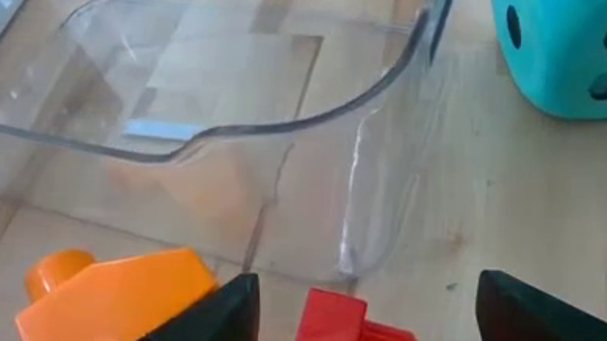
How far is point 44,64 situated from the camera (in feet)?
0.981

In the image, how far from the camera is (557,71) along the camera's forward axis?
186 mm

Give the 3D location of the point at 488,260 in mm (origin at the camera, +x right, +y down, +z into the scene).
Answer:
(70, 34, 185)

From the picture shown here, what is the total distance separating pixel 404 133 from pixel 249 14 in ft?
0.403

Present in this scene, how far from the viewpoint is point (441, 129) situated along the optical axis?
0.735 feet

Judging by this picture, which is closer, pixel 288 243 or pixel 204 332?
pixel 204 332

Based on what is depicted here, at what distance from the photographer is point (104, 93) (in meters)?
0.276

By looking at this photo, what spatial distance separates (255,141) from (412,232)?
8.5 centimetres

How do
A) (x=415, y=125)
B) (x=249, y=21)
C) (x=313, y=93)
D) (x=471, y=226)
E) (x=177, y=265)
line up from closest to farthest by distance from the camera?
1. (x=177, y=265)
2. (x=471, y=226)
3. (x=415, y=125)
4. (x=313, y=93)
5. (x=249, y=21)

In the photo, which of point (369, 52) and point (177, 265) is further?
point (369, 52)

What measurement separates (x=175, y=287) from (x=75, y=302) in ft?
0.118

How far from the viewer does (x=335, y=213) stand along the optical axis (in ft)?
0.686

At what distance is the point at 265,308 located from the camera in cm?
19.1

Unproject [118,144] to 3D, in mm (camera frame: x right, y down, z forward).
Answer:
(-91, -12, 253)

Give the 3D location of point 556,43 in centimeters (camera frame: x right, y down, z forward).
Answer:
(9.0, -4.5, 17.9)

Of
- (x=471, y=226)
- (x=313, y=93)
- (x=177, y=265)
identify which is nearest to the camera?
(x=177, y=265)

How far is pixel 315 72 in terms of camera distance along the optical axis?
0.845 feet

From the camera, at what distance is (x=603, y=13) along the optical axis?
16.7cm

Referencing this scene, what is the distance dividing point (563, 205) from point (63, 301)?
187 mm

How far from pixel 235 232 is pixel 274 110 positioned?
0.220 ft

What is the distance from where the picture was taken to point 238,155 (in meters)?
0.236

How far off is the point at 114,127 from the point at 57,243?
0.065 metres

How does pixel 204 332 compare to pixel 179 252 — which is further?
pixel 179 252
